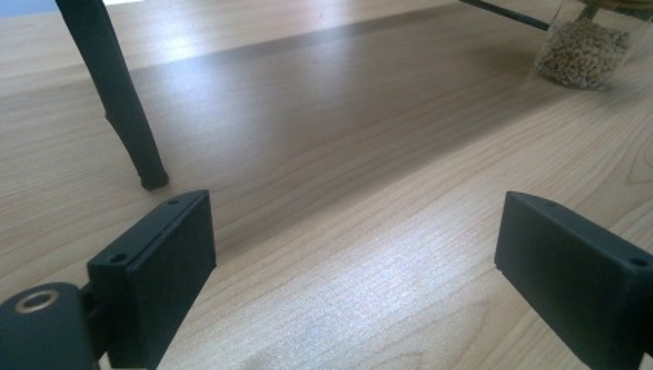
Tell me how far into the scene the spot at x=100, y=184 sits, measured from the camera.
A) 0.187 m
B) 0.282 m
A

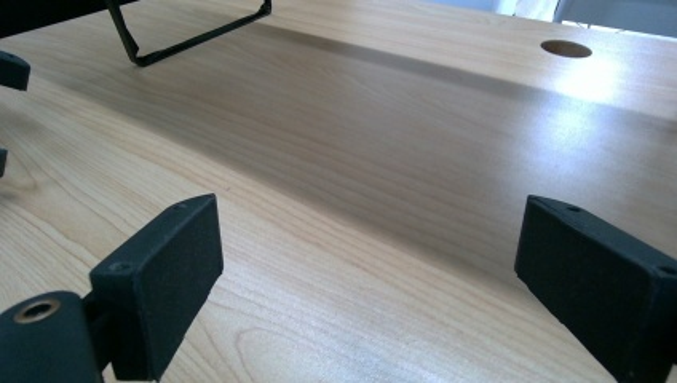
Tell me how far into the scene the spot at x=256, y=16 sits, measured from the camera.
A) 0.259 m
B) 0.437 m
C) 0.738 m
B

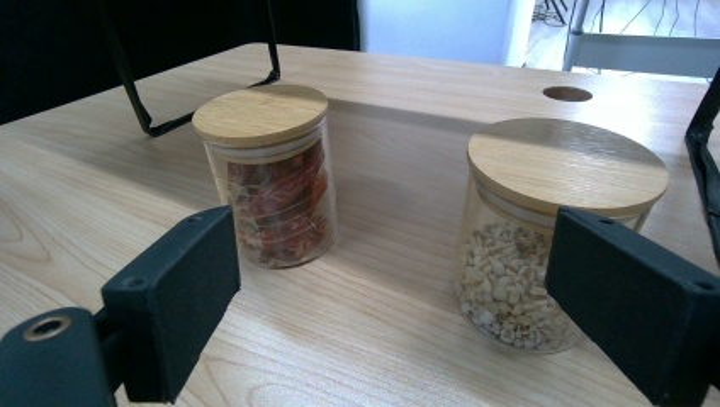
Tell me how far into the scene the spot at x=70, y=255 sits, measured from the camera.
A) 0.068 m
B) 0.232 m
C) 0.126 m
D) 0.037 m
B

